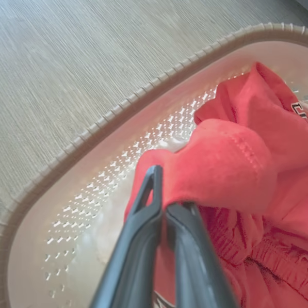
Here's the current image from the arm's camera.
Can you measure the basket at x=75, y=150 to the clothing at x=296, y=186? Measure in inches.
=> The basket at x=75, y=150 and the clothing at x=296, y=186 are 6.6 inches apart.
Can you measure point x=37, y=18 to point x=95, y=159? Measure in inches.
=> Point x=37, y=18 and point x=95, y=159 are 12.5 inches apart.
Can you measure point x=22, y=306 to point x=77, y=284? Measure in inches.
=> Point x=22, y=306 and point x=77, y=284 are 2.4 inches apart.
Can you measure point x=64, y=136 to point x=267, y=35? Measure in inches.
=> Point x=64, y=136 and point x=267, y=35 are 10.3 inches apart.
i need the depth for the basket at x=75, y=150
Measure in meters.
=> From where the picture was taken, the basket at x=75, y=150 is about 0.166 meters away.
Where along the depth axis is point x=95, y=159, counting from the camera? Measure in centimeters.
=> Looking through the camera, point x=95, y=159 is about 18.5 centimeters away.
